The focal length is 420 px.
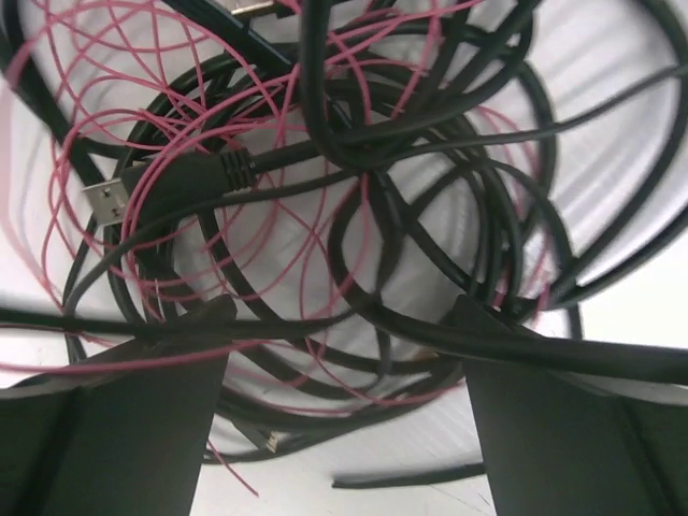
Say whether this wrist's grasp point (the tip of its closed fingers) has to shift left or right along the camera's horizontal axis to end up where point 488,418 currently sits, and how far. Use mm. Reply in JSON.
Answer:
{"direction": "right", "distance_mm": 41}

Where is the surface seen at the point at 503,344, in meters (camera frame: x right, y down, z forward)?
(0.037, 0.021, 0.099)

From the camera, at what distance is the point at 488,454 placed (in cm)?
11.7

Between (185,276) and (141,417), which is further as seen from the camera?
(185,276)

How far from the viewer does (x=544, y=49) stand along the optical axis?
0.143m

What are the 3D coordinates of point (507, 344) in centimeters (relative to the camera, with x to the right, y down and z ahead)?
(3.8, 2.1, 9.8)

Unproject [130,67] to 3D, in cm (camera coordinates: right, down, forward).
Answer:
(-8.1, -7.0, 15.4)

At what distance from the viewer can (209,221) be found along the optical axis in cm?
15.3

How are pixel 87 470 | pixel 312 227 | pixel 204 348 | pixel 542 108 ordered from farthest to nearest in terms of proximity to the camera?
pixel 312 227
pixel 542 108
pixel 204 348
pixel 87 470

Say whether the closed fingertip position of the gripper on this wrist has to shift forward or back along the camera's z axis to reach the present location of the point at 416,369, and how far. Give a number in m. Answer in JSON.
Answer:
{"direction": "forward", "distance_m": 0.021}

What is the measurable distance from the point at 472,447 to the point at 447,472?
1.8 centimetres

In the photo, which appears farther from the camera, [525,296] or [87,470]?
[525,296]

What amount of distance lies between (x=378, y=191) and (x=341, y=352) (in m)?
0.076

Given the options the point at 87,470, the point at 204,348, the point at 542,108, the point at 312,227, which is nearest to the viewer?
the point at 87,470

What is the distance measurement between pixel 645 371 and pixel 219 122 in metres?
0.126

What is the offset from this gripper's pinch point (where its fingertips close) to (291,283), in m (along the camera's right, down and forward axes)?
(-0.022, -0.006, 0.025)

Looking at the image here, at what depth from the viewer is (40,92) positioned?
15.5 centimetres

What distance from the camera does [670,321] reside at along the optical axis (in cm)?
17.4

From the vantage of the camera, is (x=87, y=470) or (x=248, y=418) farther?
(x=248, y=418)

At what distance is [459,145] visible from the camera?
0.452 ft

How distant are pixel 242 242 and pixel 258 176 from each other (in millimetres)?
48

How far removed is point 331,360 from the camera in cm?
17.7

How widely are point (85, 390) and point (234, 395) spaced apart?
0.402 ft

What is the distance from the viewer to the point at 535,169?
15.1 centimetres

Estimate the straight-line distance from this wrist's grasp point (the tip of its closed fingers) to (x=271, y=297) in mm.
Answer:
42

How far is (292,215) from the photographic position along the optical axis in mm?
166

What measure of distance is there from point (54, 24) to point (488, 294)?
18.8 cm
